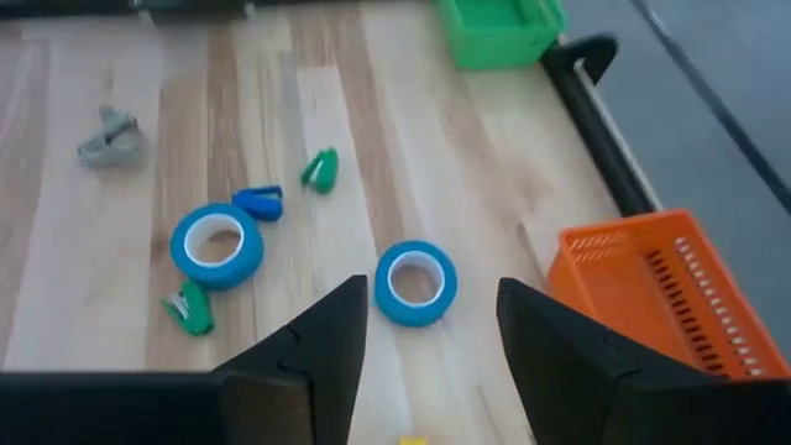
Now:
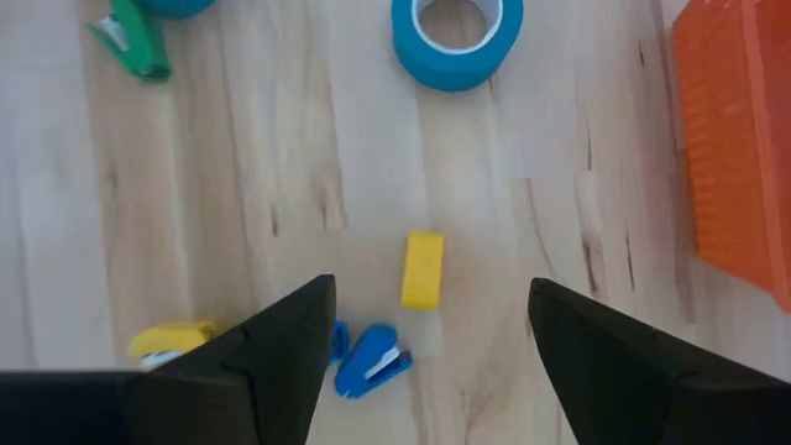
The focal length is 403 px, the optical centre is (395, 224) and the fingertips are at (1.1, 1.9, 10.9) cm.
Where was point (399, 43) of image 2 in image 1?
[380, 302]
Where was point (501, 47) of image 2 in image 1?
[446, 301]
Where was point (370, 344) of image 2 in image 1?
out of view
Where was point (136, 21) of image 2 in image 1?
[197, 297]
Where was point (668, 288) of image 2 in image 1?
out of view
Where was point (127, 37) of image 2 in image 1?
[189, 308]
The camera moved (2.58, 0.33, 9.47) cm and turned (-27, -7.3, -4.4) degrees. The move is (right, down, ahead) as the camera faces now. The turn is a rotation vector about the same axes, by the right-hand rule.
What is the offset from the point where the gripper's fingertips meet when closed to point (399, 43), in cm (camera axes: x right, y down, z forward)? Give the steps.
Match in image 1: (380, 302)
Lens distortion: small
With the camera's turn undone = (380, 302) rotated by (27, 7.3, 4.4) degrees = (434, 109)
Parallax in y = 109 - 43 = 66 px
Pixels from centre = 109 - 224 = -115 px
Depth = (focal length * move down - pixels from centre * move ahead) / parallax = (403 * 0.33 - (-115) * 9.47) / 66 = (132.99 - (-1089.05)) / 66 = 1222.04 / 66 = 18.5 cm
Right of the camera = (x - centre x) * depth / focal length = (399 - 395) * 18.5 / 403 = 0.2 cm
Down from the camera = (y - centre y) * depth / focal length = (43 - 224) * 18.5 / 403 = -8.3 cm
Offset = (right, down, depth) - fingertips = (0.2, -8.3, 18.5) - (1.1, 1.9, 10.9) = (-0.9, -10.2, 7.6) cm
Would closing now pinch that exact spot? no
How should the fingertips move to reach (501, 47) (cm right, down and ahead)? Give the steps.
Match in image 1: (446, 301)
Lens distortion: small
With the camera's turn undone = (446, 301) rotated by (27, 7.3, 4.4) degrees = (503, 113)
Parallax in y = 113 - 47 = 66 px
Pixels from centre = 113 - 224 = -111 px
Depth = (focal length * move down - pixels from centre * move ahead) / parallax = (403 * 0.33 - (-111) * 9.47) / 66 = (132.99 - (-1051.17)) / 66 = 1184.16 / 66 = 17.9 cm
Right of the camera = (x - centre x) * depth / focal length = (501 - 395) * 17.9 / 403 = 4.7 cm
Down from the camera = (y - centre y) * depth / focal length = (47 - 224) * 17.9 / 403 = -7.9 cm
Offset = (right, down, depth) - fingertips = (4.7, -7.9, 17.9) - (1.1, 1.9, 10.9) = (3.6, -9.8, 7.0) cm
Would closing now pinch that exact spot? no
